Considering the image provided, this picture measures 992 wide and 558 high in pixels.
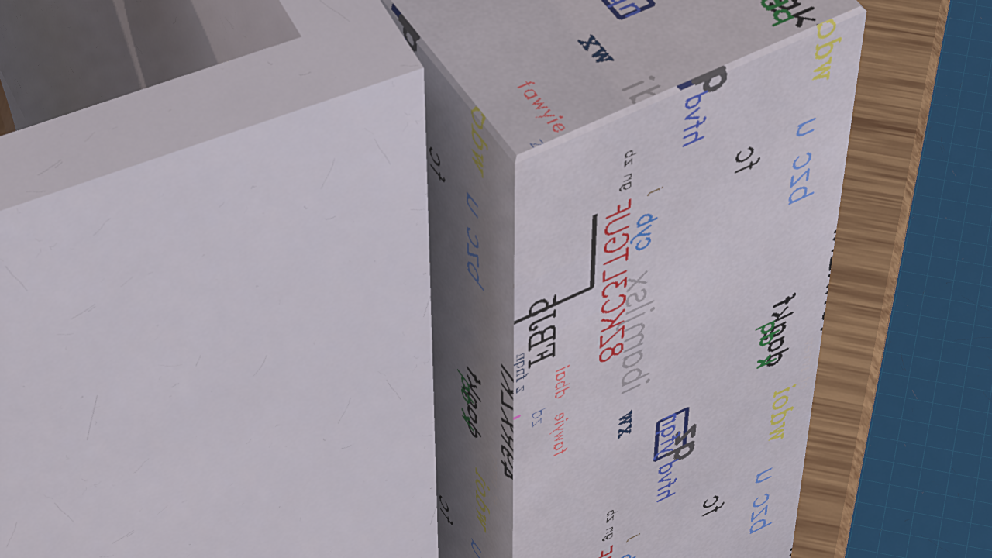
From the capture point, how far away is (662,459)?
0.51 meters

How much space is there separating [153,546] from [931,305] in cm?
107.5

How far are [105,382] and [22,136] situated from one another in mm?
47

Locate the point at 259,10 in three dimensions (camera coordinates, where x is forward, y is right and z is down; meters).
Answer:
(0.439, -0.037, -0.042)

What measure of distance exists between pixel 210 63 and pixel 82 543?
8.7cm

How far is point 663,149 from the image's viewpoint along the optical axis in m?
0.45

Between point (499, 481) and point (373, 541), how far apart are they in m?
0.03

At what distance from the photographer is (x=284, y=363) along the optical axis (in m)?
0.45

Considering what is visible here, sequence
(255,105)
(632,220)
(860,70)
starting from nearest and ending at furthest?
(255,105)
(632,220)
(860,70)

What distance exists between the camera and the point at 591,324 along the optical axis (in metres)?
0.47

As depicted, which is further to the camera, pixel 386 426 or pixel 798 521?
pixel 798 521

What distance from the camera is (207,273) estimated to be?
427 mm

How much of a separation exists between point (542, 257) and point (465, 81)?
0.105ft

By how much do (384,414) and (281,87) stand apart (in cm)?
8.1

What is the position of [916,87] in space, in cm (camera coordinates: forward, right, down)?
(72.0, 10.9, -5.0)

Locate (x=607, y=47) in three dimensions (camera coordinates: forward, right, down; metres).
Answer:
(0.443, 0.018, -0.037)

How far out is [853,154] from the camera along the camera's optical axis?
0.70 metres

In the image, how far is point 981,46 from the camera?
1.63 m

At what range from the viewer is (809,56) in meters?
0.45

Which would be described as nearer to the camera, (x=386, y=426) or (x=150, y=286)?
(x=150, y=286)

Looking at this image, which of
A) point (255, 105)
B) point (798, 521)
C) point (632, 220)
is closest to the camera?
point (255, 105)

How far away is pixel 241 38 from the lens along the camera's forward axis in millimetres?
457

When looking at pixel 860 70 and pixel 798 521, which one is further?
pixel 860 70
